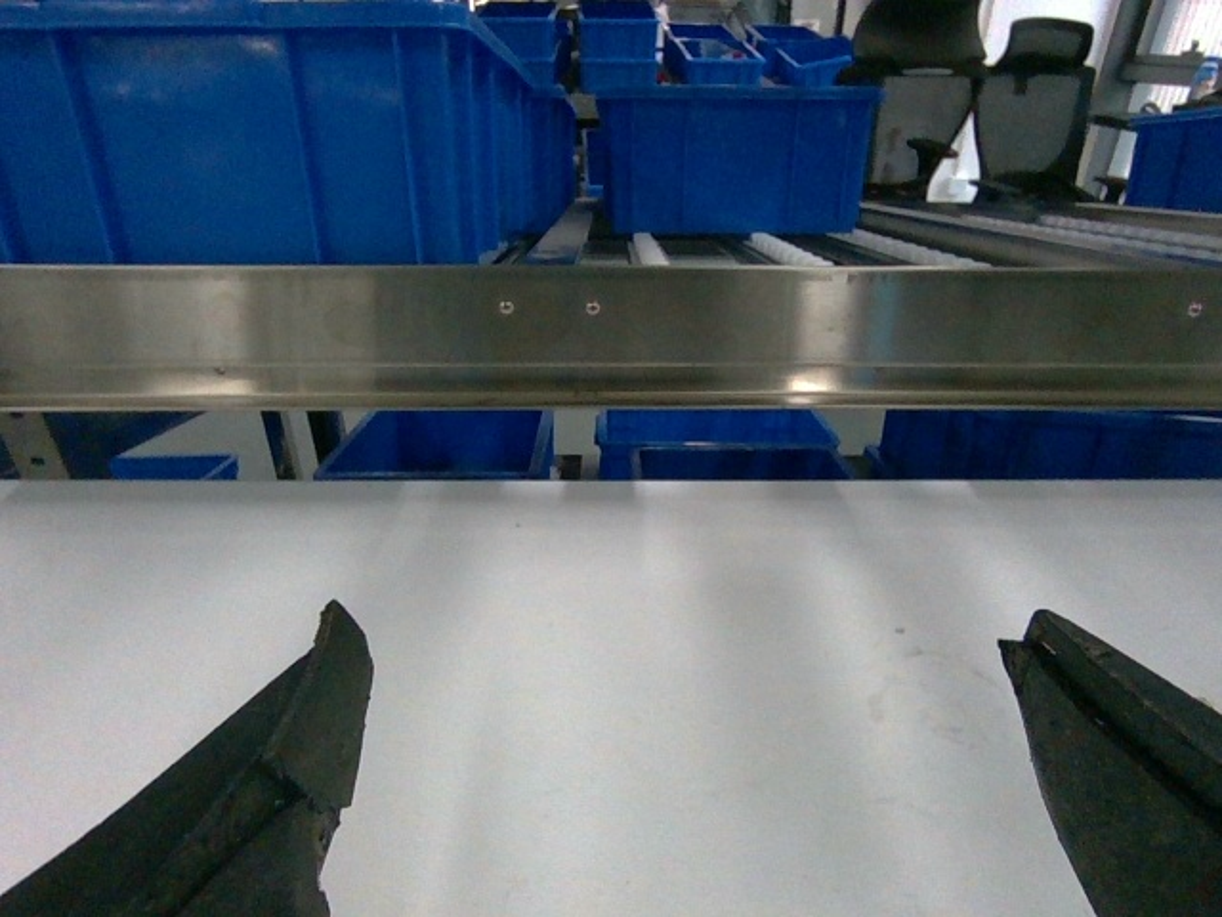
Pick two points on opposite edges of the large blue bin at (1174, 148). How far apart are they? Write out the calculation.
Physical size ≈ 14.8 cm
Edge pixels: (1174, 113), (1174, 209)
Apparent size = 209 − 113 = 96 px
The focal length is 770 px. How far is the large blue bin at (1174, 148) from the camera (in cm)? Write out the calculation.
Distance from the camera = focal length × physical size ÷ apparent size = 770 × 14.8 ÷ 96 = 118.7 cm
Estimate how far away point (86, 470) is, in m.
0.747
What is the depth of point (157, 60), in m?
0.450
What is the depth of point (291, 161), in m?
0.475
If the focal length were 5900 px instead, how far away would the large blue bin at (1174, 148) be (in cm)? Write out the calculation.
Distance from the camera = focal length × physical size ÷ apparent size = 5900 × 14.8 ÷ 96 = 909.6 cm
